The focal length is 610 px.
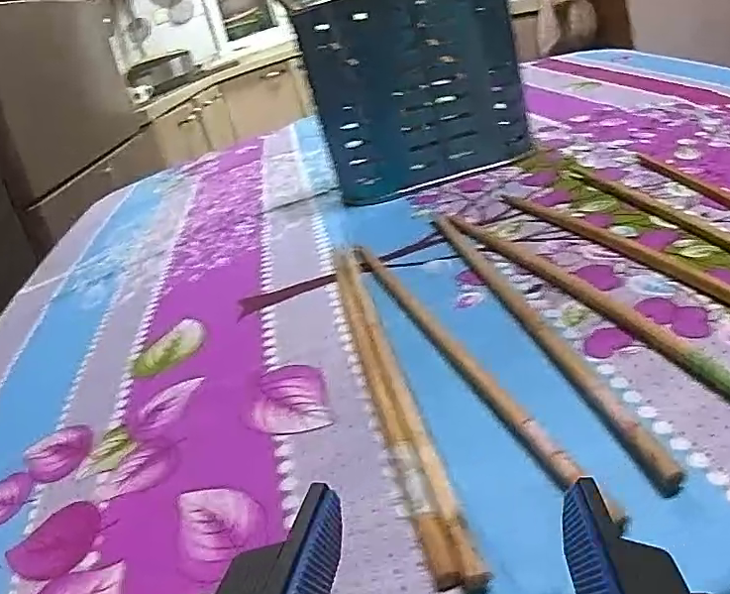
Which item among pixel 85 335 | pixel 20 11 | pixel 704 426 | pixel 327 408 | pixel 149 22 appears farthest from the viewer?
pixel 149 22

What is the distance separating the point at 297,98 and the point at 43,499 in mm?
3151

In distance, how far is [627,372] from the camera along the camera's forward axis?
194 mm

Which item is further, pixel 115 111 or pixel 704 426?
pixel 115 111

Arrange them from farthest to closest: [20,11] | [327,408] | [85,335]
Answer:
1. [20,11]
2. [85,335]
3. [327,408]

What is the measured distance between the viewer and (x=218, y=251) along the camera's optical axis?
0.424 meters

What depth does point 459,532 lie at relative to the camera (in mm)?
151

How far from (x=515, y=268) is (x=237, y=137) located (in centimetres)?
310.3

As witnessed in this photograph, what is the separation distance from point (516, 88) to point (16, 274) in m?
0.871

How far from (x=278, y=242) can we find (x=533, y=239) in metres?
0.174

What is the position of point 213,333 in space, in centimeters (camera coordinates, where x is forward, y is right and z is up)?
(31.2, -7.9, -1.8)

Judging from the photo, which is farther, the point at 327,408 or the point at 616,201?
the point at 616,201

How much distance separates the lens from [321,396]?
234 millimetres

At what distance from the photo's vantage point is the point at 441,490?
0.168m

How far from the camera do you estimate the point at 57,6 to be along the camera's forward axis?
100.7cm

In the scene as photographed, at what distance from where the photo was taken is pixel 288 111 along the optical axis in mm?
3174

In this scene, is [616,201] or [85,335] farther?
[85,335]

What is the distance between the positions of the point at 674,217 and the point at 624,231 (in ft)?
0.087

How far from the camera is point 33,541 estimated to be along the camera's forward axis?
0.670 ft

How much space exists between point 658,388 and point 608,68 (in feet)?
2.025

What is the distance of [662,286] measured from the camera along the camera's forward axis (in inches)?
9.15

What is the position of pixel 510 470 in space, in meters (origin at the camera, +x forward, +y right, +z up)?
(0.171, 0.042, -0.051)

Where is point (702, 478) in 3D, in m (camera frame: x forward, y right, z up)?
(0.144, 0.092, -0.050)
